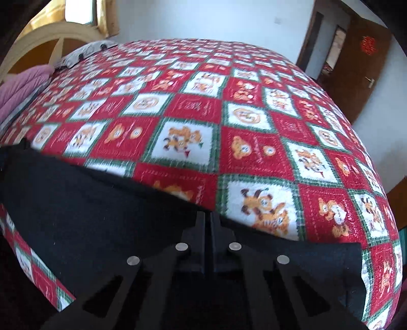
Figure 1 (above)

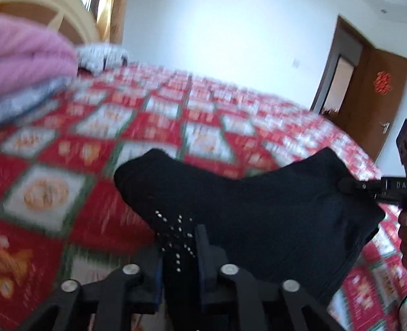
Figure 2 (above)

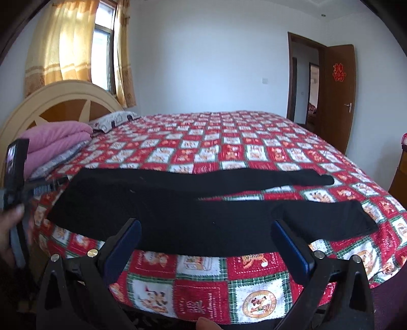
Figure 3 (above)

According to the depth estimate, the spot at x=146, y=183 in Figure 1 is 16.2 centimeters from the camera.
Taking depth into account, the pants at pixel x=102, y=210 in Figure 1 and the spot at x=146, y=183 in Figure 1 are 5.8 centimeters apart.
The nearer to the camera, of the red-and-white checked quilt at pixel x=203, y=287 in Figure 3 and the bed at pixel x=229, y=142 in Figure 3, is the red-and-white checked quilt.
